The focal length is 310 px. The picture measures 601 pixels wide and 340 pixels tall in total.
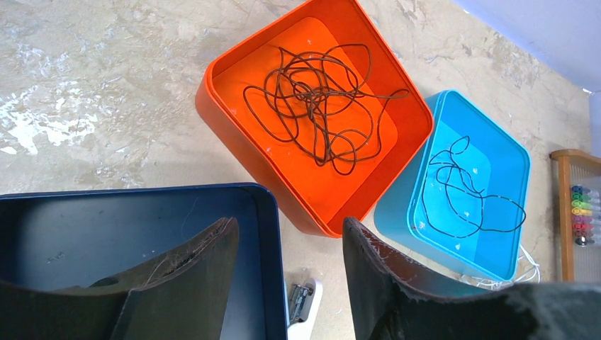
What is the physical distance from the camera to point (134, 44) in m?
0.260

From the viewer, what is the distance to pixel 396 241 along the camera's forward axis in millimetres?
359

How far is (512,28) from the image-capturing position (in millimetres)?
525

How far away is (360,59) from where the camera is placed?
1.150ft

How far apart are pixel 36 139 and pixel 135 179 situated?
0.071 meters

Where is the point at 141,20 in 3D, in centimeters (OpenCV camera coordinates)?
(-14.4, -13.3, 26.5)

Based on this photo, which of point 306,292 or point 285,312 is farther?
point 306,292

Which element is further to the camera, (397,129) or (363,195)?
(397,129)

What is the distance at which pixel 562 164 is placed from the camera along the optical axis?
52.7 centimetres

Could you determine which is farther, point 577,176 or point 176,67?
point 577,176

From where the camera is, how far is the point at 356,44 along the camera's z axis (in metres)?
0.336

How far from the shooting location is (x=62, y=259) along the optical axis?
0.721 ft

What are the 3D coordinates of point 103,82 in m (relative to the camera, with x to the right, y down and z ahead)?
(-0.165, -0.074, 0.246)

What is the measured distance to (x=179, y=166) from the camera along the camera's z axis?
0.265 meters

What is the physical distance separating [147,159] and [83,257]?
8.6 centimetres

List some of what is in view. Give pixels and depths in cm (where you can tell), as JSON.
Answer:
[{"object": "thin black cable", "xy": [468, 188]}, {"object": "orange tray", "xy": [241, 142], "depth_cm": 25.3}, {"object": "navy tray", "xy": [106, 234], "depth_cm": 23.4}, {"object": "dark brown cable", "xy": [319, 106]}]

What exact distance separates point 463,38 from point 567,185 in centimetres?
31.4

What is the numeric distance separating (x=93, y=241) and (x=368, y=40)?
1.033 ft
